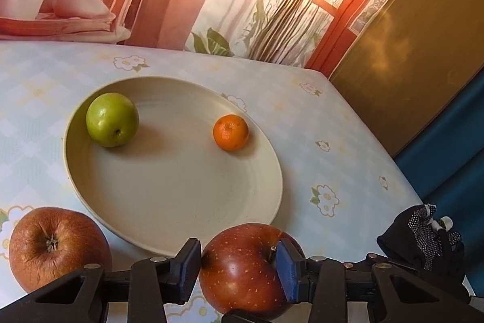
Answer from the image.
- If a spotlight sweeping sideways lit the black glove first and then the dark red apple @ (245, 271), which way was it moving, left or right?
= left
- Adding atmospheric haze in post, where far objects fade toward gray, which of the dark red apple @ (245, 271) or the black glove would keep more of its original color?
= the dark red apple
- If you rotated this photo by 180 degrees, would the dark red apple @ (245, 271) be the lower of the two, compared with the small mandarin @ (230, 132)?
= no
- Would a gripper nudging the green apple @ (112, 119) straight to the image's vertical midline push it left or right?
= right
- Cutting the print down the middle and keeping only the left piece, would you still have most of the black glove?
= no
- If a cord tied at the lens exactly reached the small mandarin @ (230, 132), would it be too short for the dark red apple @ (245, 271)?
= no
